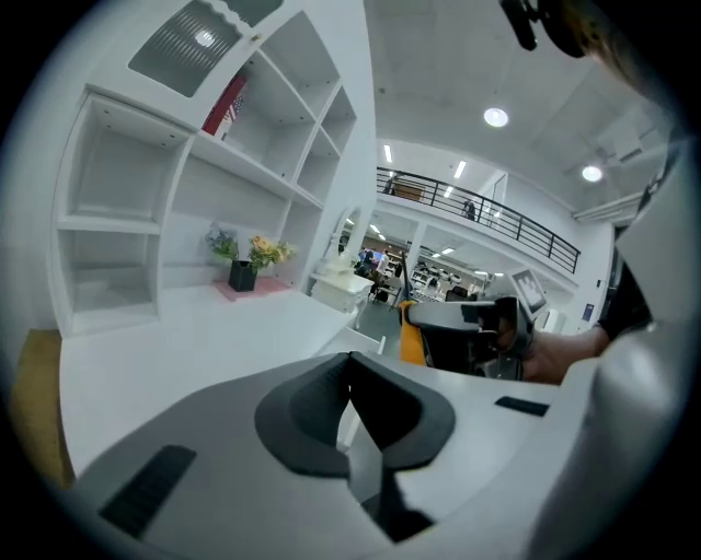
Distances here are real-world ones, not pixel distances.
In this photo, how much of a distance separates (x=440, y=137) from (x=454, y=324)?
515.9cm

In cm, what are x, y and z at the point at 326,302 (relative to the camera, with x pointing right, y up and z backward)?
(-20.3, -24.7, -152.3)

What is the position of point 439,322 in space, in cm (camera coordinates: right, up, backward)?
(9.1, -4.6, -14.9)

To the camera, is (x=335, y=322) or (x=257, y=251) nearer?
(x=257, y=251)

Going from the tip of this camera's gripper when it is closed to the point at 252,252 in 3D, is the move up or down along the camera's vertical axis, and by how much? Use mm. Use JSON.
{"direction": "up", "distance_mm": 150}

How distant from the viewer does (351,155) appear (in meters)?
1.36

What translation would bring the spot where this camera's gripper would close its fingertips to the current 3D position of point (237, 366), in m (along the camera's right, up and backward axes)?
(-0.270, -0.161, -0.206)

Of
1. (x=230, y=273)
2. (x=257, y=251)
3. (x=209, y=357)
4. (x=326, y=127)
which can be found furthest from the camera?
(x=326, y=127)

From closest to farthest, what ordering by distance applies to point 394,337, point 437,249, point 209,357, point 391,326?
1. point 209,357
2. point 394,337
3. point 391,326
4. point 437,249

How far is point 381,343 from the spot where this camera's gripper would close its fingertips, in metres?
0.69

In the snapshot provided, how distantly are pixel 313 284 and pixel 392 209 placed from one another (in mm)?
3452

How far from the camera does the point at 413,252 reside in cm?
411.1

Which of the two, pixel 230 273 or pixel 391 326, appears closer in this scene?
pixel 230 273

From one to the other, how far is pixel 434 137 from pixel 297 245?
4773 millimetres

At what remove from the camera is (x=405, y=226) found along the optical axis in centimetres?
495.9

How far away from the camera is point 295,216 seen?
3.115 feet

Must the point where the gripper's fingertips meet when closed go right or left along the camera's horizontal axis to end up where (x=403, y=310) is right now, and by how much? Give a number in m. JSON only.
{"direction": "right", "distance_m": 0.053}

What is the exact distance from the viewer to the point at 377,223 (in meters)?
5.34

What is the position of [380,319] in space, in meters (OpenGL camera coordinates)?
(0.644, -0.888, -3.235)

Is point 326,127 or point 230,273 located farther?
point 326,127

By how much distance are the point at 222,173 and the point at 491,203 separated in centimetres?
566.6

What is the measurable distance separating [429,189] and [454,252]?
2295 millimetres

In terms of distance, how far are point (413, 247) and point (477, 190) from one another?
351.2cm

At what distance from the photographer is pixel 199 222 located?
0.52 meters

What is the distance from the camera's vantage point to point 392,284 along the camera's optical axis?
13.717 ft

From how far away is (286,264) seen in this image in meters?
0.99

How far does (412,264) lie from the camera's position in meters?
4.14
